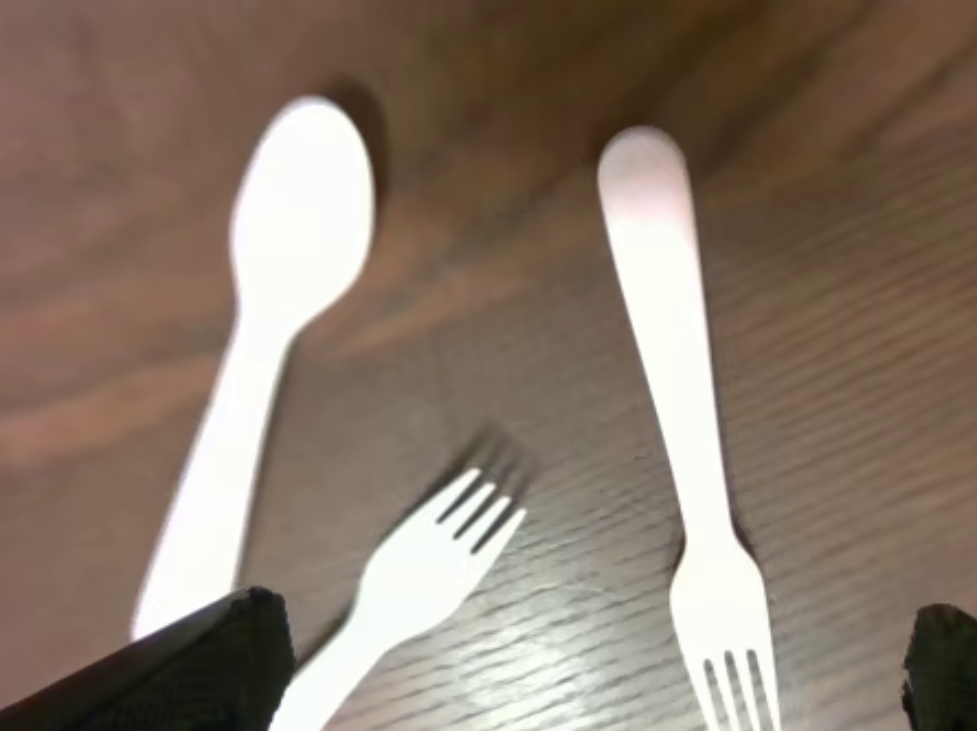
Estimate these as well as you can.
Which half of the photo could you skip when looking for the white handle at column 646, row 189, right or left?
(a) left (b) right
a
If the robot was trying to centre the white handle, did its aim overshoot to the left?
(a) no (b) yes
b
